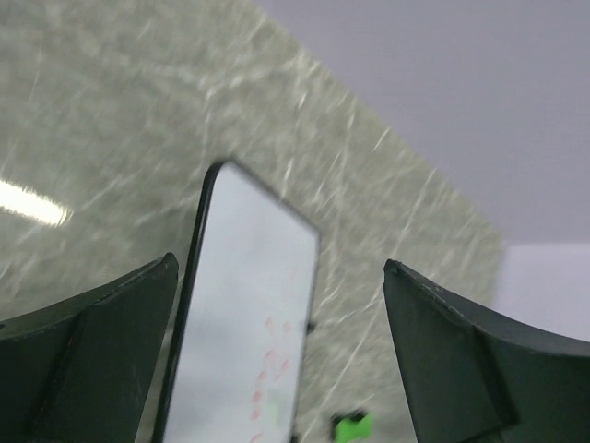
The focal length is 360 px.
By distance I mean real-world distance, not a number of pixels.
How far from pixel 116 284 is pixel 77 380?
32 millimetres

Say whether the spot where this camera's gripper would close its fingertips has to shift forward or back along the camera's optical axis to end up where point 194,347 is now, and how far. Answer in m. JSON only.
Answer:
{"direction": "forward", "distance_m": 0.070}

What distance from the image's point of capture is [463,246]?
0.77 meters

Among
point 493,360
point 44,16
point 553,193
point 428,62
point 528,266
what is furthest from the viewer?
point 528,266

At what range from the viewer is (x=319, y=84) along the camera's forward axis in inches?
21.62

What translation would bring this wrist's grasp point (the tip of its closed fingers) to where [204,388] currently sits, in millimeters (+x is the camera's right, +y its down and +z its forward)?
(-52, 89, 84)

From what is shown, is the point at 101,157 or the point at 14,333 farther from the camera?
the point at 101,157

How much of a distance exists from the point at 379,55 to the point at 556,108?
259 mm

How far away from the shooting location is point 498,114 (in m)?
0.55

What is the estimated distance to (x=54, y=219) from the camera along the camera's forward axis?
339 millimetres

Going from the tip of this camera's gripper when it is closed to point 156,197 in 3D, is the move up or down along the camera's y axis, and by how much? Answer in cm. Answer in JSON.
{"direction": "up", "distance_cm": 4.6}

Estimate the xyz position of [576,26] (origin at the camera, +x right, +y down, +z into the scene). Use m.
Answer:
(0.313, -0.218, 0.396)

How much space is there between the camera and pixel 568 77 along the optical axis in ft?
1.49

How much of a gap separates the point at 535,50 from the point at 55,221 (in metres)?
0.57

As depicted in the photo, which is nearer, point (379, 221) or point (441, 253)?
point (379, 221)

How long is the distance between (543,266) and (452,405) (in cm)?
93.7

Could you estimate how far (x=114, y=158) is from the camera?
0.37 meters

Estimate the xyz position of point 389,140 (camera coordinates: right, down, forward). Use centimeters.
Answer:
(17.1, -14.8, 64.1)

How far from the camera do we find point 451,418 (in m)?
0.08

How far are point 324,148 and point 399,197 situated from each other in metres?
0.19

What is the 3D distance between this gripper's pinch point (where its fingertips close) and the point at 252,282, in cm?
14.8

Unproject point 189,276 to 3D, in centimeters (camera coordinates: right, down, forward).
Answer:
(-6.1, 3.1, 21.1)

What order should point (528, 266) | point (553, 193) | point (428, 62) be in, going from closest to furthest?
point (428, 62) < point (553, 193) < point (528, 266)

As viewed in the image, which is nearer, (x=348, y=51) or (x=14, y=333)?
(x=14, y=333)

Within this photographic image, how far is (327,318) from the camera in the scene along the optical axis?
1.750ft

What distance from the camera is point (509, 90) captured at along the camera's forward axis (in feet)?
1.64

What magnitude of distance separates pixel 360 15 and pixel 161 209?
1.149 feet
